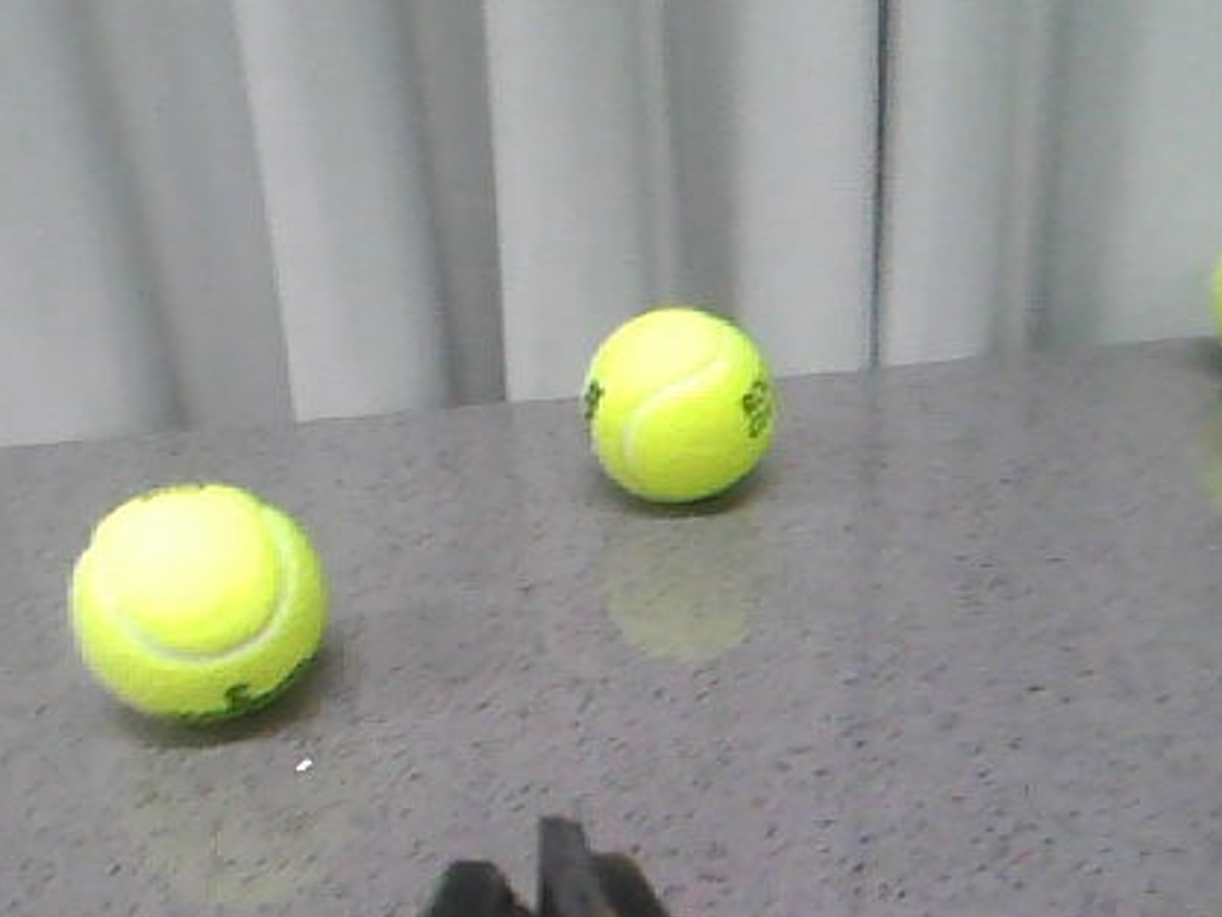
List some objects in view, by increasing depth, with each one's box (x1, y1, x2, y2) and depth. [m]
1. yellow tennis ball: [70, 485, 326, 720]; 0.386 m
2. yellow tennis ball: [582, 309, 776, 503]; 0.493 m

